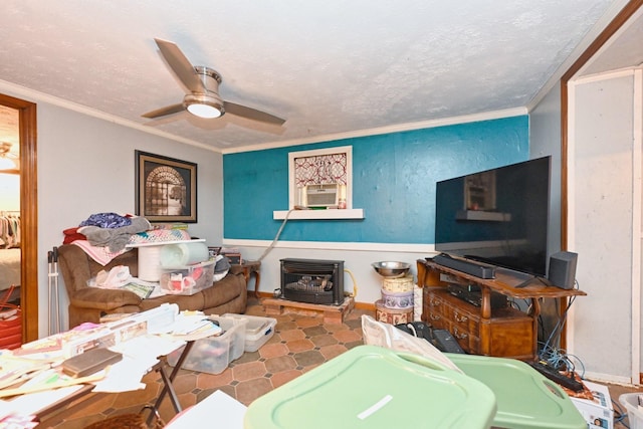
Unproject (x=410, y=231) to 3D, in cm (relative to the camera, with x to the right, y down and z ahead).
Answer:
(109, 21, 325)

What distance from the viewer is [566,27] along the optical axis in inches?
61.1

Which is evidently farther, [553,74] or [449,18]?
[553,74]

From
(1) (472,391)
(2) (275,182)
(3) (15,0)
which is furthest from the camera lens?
(2) (275,182)

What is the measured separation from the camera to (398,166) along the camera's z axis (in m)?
3.29

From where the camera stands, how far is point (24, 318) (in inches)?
90.0

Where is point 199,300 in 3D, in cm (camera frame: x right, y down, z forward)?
(-121, 85, 263)

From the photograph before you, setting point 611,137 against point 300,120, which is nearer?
point 611,137

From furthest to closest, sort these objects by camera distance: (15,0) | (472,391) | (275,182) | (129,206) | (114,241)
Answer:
1. (275,182)
2. (129,206)
3. (114,241)
4. (15,0)
5. (472,391)

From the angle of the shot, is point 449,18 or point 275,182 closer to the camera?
point 449,18

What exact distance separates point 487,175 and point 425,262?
100 centimetres

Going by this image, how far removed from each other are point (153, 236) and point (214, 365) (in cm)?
146

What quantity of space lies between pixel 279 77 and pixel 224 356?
7.31 feet

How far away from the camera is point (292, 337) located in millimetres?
2662

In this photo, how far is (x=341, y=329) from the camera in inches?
113

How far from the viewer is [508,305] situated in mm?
2047

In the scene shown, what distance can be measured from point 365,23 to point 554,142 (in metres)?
1.87

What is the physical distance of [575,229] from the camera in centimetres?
194

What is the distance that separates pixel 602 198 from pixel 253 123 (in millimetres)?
3201

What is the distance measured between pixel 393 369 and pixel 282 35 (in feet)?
5.91

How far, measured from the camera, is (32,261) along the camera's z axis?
2314mm

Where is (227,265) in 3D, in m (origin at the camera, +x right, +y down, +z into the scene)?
(-1.15, 0.63, 3.25)

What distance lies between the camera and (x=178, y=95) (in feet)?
8.01
